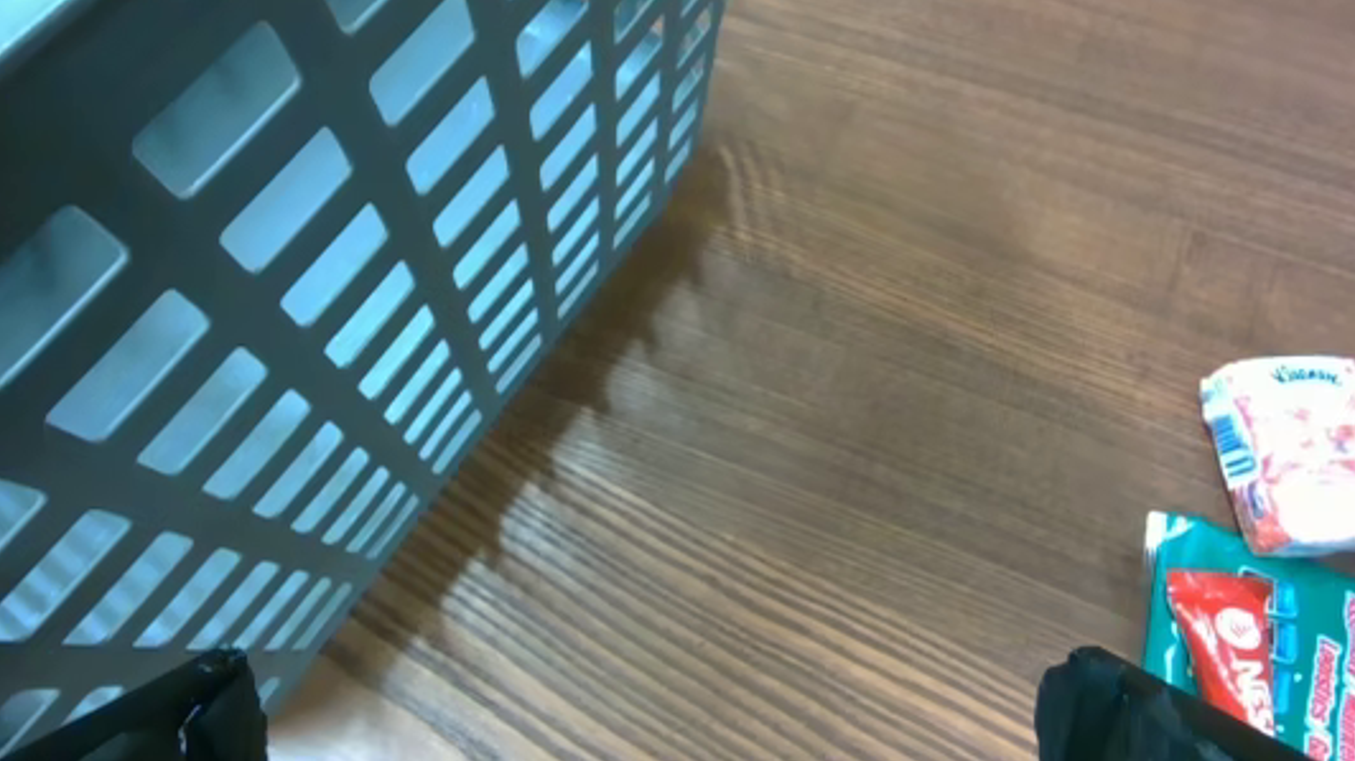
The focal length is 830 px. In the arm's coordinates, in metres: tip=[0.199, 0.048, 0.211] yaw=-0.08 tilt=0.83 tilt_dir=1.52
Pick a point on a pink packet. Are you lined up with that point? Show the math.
Pink packet: at (1307, 451)
Spot straight below the gripper: (681, 718)
Error right in the picture ~ 0.235 m
Error up in the picture ~ 0.094 m
Picture right, in the arm's axes = (cos(yaw), sin(yaw)) = (cos(-0.08), sin(-0.08)) = (0.997, -0.080)
Picture up, in the arm's axes = (-sin(yaw), cos(yaw)) = (0.080, 0.997)
Move = error right * picture right + error up * picture up = 0.235 * (0.997, -0.080) + 0.094 * (0.080, 0.997) = (0.242, 0.075) m
New position = tip + move = (0.199, 0.048) + (0.242, 0.075) = (0.441, 0.123) m
Distance to move = sqrt(0.242**2 + 0.075**2) = 0.253 m
Lined up (within 0.02 m)? 0.253 >= 0.02, so no
